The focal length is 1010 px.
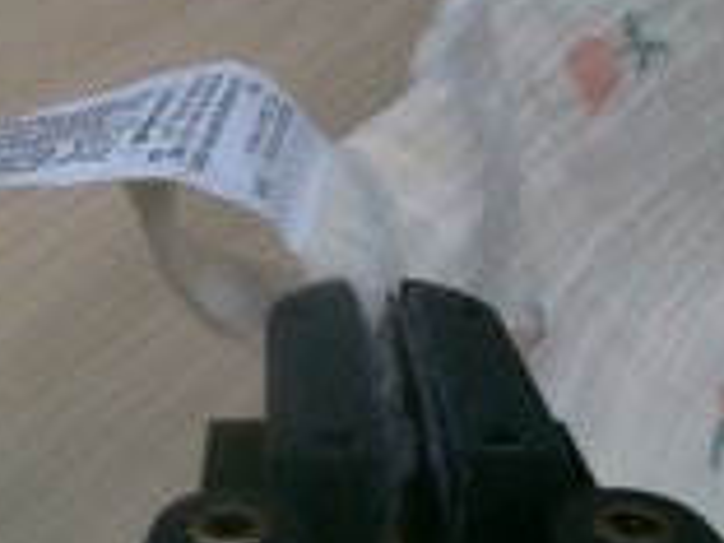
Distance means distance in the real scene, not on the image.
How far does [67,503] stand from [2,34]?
0.578ft

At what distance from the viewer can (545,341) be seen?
9.33 inches

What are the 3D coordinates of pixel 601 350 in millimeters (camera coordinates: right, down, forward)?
(57, 19, 248)

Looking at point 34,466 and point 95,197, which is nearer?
point 34,466

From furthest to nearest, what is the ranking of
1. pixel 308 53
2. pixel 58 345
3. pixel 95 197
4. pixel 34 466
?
pixel 308 53 → pixel 95 197 → pixel 58 345 → pixel 34 466

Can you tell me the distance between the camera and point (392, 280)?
124mm

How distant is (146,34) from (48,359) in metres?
0.14

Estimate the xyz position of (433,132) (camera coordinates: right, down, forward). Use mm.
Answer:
(12, -23, 171)

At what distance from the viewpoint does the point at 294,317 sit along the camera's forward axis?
0.325 ft

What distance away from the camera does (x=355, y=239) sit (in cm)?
12.4

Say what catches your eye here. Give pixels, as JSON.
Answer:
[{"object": "white care label", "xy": [11, 169]}]

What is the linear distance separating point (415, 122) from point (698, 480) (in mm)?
120

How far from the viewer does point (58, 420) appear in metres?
0.22

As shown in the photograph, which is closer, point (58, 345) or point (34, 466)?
point (34, 466)

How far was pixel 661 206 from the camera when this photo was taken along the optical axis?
0.26m

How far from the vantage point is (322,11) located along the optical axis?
14.18 inches

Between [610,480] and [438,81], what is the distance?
0.350 feet

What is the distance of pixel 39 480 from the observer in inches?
8.19
